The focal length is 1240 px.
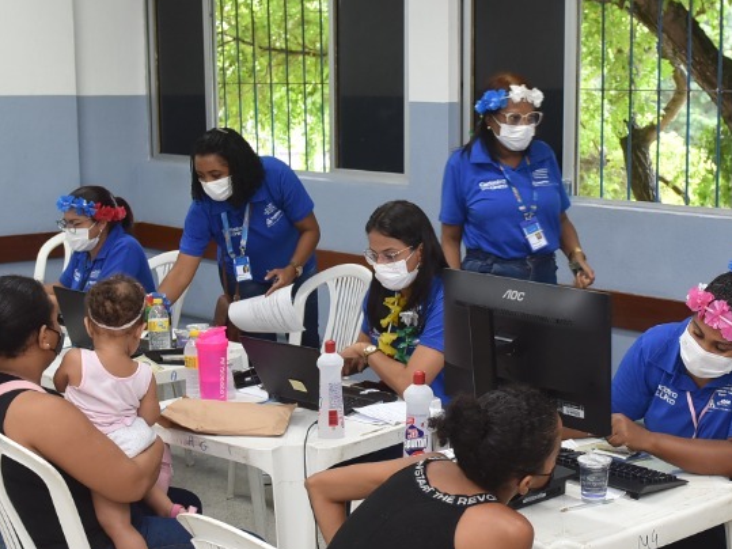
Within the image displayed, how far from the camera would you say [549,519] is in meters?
2.59

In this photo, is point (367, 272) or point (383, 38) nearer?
point (367, 272)

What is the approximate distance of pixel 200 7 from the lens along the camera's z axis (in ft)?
25.9

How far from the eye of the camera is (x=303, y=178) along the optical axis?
7.11 metres

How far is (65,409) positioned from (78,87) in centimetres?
538

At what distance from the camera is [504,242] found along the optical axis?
14.8ft

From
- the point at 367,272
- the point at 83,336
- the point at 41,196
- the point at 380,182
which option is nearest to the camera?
the point at 83,336

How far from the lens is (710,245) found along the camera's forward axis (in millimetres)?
5057

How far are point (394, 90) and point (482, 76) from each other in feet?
2.16

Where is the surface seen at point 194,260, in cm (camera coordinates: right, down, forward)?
(-67, -6, 499)

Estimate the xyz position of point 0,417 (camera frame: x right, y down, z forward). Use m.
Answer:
(-0.85, 0.34, 3.00)

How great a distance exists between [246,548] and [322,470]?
0.89 meters

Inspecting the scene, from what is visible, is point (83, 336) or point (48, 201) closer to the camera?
point (83, 336)

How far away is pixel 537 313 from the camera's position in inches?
113

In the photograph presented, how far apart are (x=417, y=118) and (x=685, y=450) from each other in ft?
12.3

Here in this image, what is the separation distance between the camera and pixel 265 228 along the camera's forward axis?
498cm

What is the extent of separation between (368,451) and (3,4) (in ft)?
16.8

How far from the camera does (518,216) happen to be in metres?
4.48

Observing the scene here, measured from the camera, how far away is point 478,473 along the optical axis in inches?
87.5

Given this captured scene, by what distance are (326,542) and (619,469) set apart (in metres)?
0.70

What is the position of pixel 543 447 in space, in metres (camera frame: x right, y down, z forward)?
(0.32, 0.31, 2.22)

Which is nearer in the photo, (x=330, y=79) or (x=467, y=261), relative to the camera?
(x=467, y=261)

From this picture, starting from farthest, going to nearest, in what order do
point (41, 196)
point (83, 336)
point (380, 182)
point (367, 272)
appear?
point (41, 196)
point (380, 182)
point (367, 272)
point (83, 336)
